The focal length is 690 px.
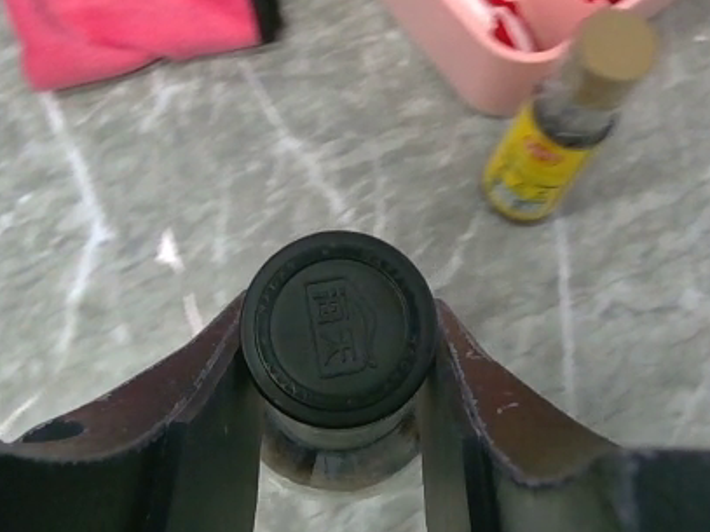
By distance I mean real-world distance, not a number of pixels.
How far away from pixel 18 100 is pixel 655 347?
37.7 centimetres

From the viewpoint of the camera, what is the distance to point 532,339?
357 mm

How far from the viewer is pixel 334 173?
1.239 ft

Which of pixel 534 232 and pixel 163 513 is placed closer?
pixel 163 513

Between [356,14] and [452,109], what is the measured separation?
0.082 m

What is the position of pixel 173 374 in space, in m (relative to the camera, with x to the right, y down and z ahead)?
(-0.026, 0.015, 0.098)

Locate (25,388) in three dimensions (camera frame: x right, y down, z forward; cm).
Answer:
(-16.6, 6.1, 35.2)

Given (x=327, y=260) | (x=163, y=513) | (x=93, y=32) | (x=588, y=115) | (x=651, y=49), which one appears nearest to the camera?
(x=163, y=513)

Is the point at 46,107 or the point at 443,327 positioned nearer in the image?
the point at 443,327

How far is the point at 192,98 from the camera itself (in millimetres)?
388

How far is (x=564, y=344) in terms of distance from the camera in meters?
0.357

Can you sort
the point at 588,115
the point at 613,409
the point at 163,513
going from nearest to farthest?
the point at 163,513
the point at 588,115
the point at 613,409

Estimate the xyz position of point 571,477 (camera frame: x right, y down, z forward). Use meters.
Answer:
(0.013, 0.013, 0.042)

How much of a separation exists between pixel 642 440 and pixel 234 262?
0.230m

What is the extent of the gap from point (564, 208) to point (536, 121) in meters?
0.111

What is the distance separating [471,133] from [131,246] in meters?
0.197

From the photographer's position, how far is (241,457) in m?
0.107

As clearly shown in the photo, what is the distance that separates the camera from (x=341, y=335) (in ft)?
0.352

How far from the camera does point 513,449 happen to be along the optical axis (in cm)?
7.1

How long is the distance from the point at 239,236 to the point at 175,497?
0.993 feet

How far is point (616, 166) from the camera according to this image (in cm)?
37.9

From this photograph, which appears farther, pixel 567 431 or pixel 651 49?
pixel 651 49

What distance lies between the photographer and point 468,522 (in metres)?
0.072
